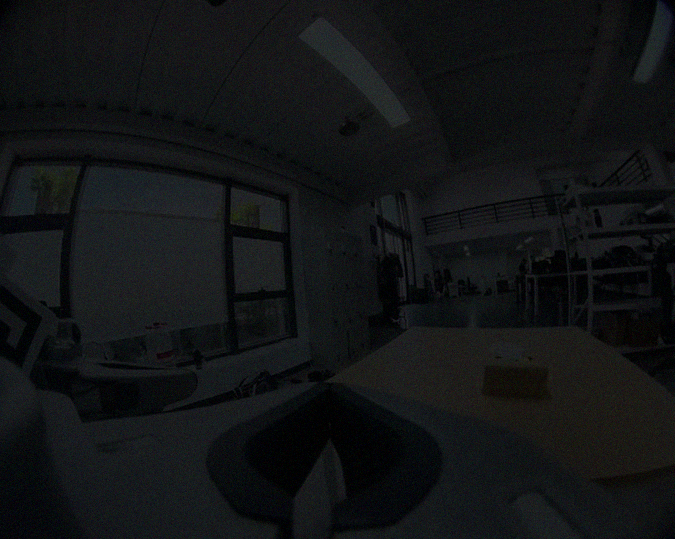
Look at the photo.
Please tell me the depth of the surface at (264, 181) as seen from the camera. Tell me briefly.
2.3 m, roughly.
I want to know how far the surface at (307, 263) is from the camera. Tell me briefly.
It's roughly 2.5 m from the lens.
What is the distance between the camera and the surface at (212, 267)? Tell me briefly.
Close to 1.9 m.
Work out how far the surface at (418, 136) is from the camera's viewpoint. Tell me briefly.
Close to 2.1 m.
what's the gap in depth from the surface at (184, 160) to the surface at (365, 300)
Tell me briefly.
The surface at (365, 300) is farther by 1.3 m.
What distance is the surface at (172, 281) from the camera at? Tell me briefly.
Maybe 1.6 m.
